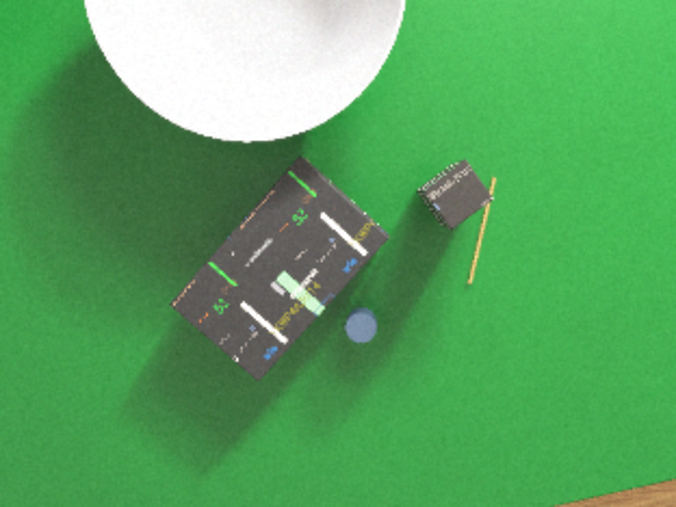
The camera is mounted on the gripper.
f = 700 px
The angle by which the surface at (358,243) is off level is 0°.
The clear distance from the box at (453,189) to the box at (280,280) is 3.2cm.
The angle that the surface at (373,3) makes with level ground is 55°.
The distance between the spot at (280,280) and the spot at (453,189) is 12.5cm.
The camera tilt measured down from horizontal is 84°.
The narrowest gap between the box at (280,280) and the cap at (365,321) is 1.8cm.
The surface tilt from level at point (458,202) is 0°.
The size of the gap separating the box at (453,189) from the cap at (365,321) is 7.7cm.
